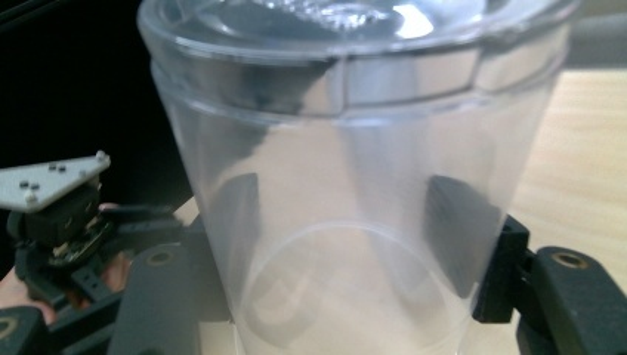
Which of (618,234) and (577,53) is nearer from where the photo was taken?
(618,234)

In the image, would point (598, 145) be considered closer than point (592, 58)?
Yes

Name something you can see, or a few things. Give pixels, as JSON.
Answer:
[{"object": "single clear cup", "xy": [348, 184]}]

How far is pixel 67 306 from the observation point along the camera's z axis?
7.56 inches

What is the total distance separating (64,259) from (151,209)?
0.070m

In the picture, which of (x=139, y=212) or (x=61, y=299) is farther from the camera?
(x=139, y=212)

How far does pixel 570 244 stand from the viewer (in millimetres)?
241

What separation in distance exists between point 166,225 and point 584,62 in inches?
67.20

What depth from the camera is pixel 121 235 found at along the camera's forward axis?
0.247m

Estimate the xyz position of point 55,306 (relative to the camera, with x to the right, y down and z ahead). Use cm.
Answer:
(-15.4, 7.8, 19.1)

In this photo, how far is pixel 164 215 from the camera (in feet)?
0.889

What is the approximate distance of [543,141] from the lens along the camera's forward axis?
32.5cm

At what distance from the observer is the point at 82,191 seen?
0.231m

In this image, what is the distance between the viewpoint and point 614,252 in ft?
0.739

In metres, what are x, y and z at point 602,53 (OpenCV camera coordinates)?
(1.160, -0.493, 1.281)

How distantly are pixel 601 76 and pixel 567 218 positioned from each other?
218 mm

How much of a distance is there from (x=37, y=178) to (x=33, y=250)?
0.156 feet

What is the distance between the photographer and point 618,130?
298 mm
